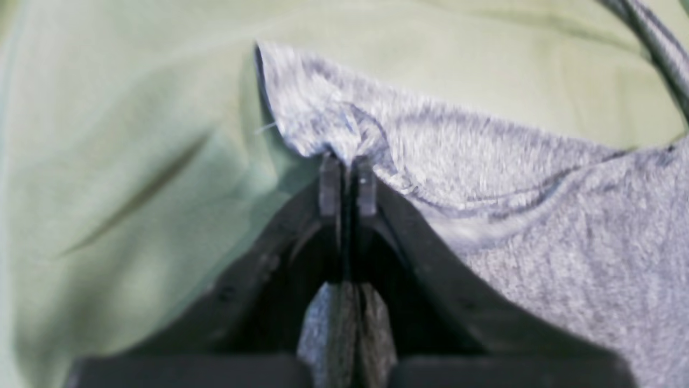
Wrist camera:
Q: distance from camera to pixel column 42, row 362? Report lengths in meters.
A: about 0.100 m
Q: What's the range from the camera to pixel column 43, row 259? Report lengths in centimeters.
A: about 10.8 cm
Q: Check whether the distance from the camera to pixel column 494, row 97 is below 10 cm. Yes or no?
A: no
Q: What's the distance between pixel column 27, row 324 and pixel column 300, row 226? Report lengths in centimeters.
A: about 10.9 cm
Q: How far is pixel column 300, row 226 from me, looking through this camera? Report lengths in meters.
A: about 0.083 m
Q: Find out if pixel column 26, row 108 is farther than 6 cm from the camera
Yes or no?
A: yes
